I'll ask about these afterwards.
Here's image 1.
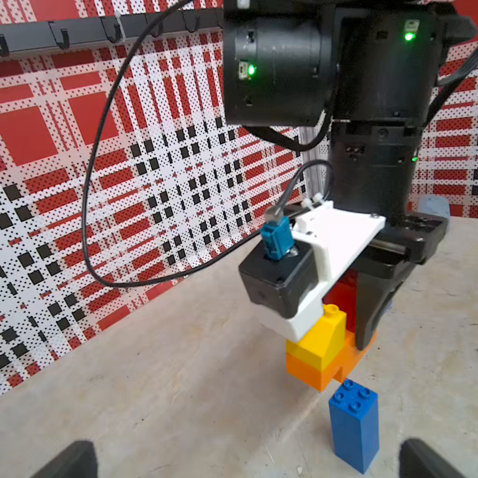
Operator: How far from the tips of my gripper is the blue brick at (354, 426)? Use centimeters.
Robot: 21.5 cm
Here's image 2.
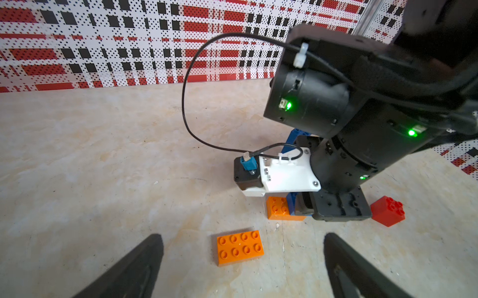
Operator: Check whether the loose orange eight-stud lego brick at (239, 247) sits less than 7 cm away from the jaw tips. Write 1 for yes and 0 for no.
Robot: 0
